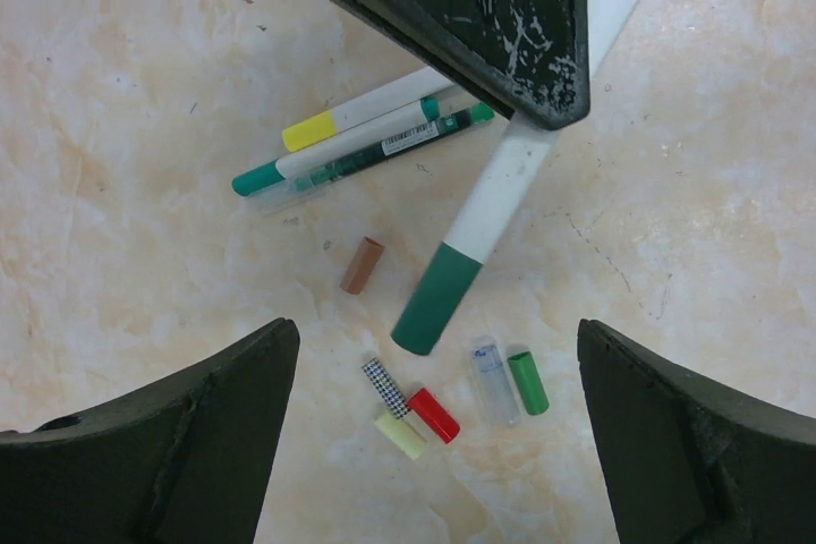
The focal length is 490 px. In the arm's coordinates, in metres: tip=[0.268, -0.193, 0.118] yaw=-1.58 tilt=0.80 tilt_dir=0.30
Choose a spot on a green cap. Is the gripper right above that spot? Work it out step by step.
Green cap: pixel (519, 362)
Spot straight below the gripper: (436, 335)
Error right in the image ≈ 0.013 m
Error up in the image ≈ -0.036 m
Image right, in the arm's axes = (cos(yaw), sin(yaw)) = (cos(-1.58), sin(-1.58)) = (-0.009, -1.000)
Image up, in the arm's axes = (-sin(yaw), cos(yaw)) = (1.000, -0.009)
Move = error right × image right + error up × image up = 0.013 × (-0.009, -1.000) + (-0.036) × (1.000, -0.009) = (-0.036, -0.013) m
New position = tip + move = (0.268, -0.193) + (-0.036, -0.013) = (0.232, -0.206) m
Distance to move = √((-0.036)² + (-0.013)²) = 0.038 m
Lined up (within 0.02 m)? 0.038 ≥ 0.02, so no
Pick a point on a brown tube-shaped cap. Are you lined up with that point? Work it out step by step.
Brown tube-shaped cap: pixel (366, 257)
Spot straight below the gripper: (436, 335)
Error right in the image ≈ -0.068 m
Error up in the image ≈ 0.013 m
Image right, in the arm's axes = (cos(yaw), sin(yaw)) = (cos(-1.58), sin(-1.58)) = (-0.009, -1.000)
Image up, in the arm's axes = (-sin(yaw), cos(yaw)) = (1.000, -0.009)
Move = error right × image right + error up × image up = -0.068 × (-0.009, -1.000) + 0.013 × (1.000, -0.009) = (0.014, 0.068) m
New position = tip + move = (0.268, -0.193) + (0.014, 0.068) = (0.282, -0.125) m
Distance to move = √(0.014² + 0.068²) = 0.069 m
Lined up (within 0.02 m)? 0.069 ≥ 0.02, so no
